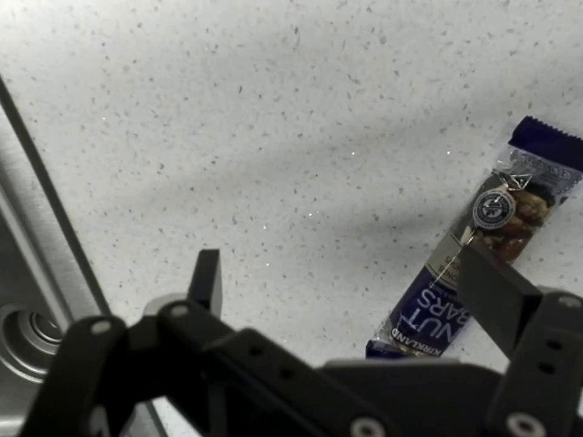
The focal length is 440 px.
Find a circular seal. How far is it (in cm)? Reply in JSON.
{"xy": [494, 204], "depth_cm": 21.4}
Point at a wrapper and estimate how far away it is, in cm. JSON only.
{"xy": [548, 159], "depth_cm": 20.7}
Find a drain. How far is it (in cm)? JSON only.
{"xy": [27, 335], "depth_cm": 55.5}
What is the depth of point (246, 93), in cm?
23.1
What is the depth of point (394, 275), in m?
0.258
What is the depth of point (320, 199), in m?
0.247
